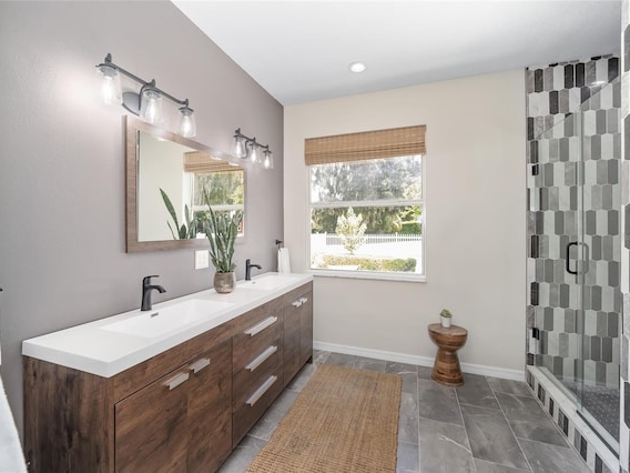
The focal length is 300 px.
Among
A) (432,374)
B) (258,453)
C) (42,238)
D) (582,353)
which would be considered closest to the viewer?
(42,238)

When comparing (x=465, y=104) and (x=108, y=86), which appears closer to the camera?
(x=108, y=86)

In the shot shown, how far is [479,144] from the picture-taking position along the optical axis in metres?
2.58

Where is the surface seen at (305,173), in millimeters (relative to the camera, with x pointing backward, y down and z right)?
(-3133, -663, -107)

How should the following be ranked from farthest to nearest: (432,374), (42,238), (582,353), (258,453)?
1. (432,374)
2. (582,353)
3. (258,453)
4. (42,238)

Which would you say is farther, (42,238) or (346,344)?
(346,344)

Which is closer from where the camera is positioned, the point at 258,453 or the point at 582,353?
the point at 258,453

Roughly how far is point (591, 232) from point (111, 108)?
2.89 meters

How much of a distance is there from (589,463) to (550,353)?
0.91m

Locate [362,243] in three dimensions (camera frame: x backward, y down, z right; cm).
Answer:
(-301, 7, 47)

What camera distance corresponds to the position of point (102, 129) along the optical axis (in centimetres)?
136

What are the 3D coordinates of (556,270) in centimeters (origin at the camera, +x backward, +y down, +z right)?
(-234, 26, 184)

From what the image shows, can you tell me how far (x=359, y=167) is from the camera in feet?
9.84

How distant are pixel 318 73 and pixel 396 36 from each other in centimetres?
70

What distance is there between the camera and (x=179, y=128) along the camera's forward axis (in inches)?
68.8

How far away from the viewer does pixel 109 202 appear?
1.40 meters

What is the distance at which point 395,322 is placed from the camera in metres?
2.84

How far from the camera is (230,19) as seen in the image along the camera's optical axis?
1.89 m

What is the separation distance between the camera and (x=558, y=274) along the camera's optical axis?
2.32m

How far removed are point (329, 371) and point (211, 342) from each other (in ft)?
5.08

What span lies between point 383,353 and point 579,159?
7.06 feet

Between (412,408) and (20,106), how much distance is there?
2.65m

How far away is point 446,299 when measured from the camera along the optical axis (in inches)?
106
